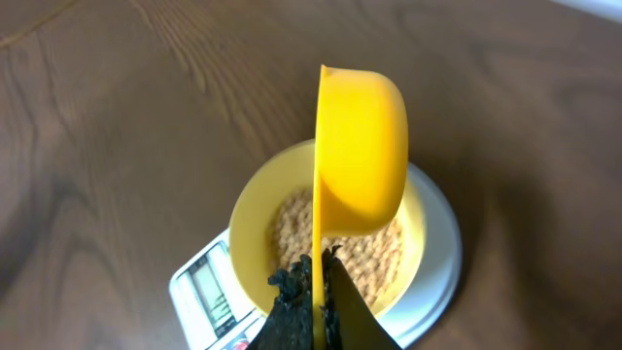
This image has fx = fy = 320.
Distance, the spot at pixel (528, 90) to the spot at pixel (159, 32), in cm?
Roughly 52 cm.
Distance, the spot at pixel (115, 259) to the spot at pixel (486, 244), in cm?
Roughly 34 cm.
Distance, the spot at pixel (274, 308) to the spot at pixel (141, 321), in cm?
Roughly 27 cm.
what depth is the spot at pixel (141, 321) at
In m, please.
It's roughly 0.28 m from the lens.
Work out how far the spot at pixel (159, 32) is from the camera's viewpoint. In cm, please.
51 cm or so.
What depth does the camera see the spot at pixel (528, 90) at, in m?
Roughly 0.29 m from the viewpoint.
